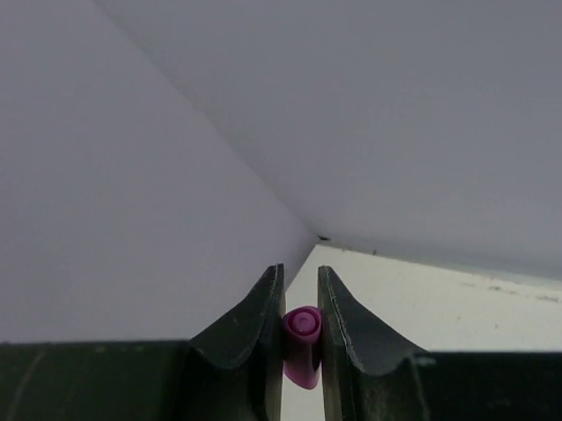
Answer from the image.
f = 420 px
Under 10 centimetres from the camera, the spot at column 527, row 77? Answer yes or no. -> No.
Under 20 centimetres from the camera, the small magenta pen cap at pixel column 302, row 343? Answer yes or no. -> Yes.
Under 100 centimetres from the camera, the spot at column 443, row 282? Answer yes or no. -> Yes.
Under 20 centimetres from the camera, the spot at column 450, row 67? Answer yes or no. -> No.
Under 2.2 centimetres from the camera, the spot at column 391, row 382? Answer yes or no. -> No.
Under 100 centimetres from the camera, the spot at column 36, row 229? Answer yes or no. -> Yes.
